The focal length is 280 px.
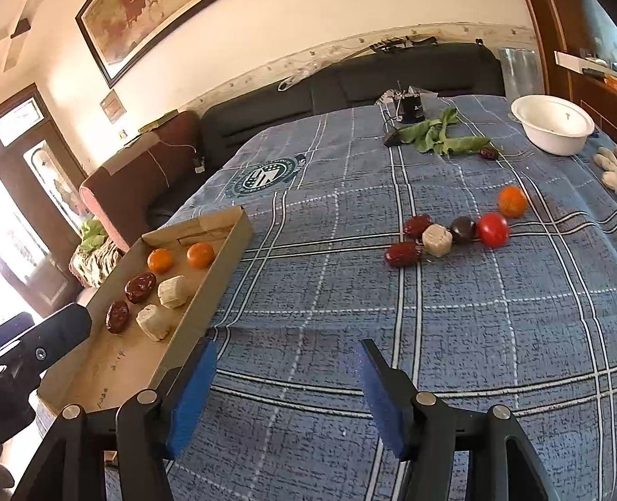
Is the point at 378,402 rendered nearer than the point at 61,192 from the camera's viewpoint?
Yes

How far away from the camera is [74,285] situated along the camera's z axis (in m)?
2.267

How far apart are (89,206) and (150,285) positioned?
1.427 m

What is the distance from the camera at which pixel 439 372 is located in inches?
5.83

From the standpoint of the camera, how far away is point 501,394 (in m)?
0.119

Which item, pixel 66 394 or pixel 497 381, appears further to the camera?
pixel 66 394

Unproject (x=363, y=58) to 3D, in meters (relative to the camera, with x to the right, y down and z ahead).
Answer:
(0.299, -0.983, 1.137)

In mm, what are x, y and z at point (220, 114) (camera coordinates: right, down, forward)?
(-527, -865, 1521)

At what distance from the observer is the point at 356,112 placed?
2.037ft

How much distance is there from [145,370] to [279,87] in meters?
1.484

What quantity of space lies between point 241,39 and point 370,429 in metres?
1.905

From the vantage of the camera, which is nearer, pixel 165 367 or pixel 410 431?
pixel 410 431

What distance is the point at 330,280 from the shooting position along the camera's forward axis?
241mm

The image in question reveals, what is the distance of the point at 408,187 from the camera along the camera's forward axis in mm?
290

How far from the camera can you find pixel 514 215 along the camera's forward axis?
0.707 feet

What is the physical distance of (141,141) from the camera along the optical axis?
1365 mm

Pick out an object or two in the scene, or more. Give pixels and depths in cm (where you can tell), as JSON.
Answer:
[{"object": "orange", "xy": [512, 200], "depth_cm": 21.1}, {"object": "red tomato", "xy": [493, 229], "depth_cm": 19.6}, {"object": "shallow cardboard tray", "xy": [199, 307], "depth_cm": 21.9}, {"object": "white bowl", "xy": [553, 125]}, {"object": "small dark jar", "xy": [411, 107], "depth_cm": 45.6}, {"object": "pale block", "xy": [437, 240], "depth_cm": 21.5}]

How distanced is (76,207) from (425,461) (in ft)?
12.149
